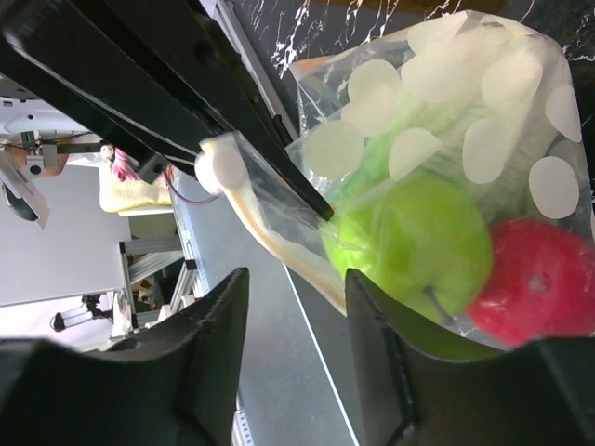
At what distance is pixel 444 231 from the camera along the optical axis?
0.16 meters

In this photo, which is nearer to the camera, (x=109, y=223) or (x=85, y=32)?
(x=85, y=32)

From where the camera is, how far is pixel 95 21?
115 mm

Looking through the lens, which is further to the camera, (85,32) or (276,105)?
(276,105)

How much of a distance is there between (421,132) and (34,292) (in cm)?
235.5

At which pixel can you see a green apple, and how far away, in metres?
(418, 242), 0.162 metres

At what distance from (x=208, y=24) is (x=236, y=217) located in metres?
0.54

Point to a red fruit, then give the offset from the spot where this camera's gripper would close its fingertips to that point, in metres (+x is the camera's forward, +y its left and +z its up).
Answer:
[539,288], offset (0.018, -0.112, -0.009)

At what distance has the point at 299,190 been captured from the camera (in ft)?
0.50

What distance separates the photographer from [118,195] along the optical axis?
6.857 feet

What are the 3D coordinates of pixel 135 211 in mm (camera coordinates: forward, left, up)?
(2213, 1013, 95)

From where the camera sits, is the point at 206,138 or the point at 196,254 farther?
the point at 196,254

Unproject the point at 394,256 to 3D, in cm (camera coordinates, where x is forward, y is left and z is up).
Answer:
(16.0, -4.1, -1.3)

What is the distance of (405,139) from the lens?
0.17 metres

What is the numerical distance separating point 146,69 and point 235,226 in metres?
0.57

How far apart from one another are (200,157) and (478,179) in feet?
0.41

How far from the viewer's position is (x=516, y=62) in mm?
172

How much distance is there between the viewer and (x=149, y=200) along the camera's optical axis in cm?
216.4

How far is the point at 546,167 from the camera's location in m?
0.18
